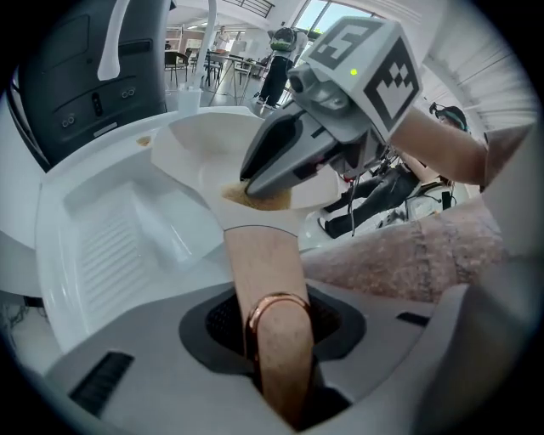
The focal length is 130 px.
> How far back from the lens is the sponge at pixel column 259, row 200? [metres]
0.147m
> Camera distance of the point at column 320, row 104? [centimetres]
8.2cm
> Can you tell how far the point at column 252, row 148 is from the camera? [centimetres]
14.2cm
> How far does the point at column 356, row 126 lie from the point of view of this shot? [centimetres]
6.8cm
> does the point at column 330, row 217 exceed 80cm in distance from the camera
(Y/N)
Y
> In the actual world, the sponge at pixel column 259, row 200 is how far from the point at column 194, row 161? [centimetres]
16.4cm
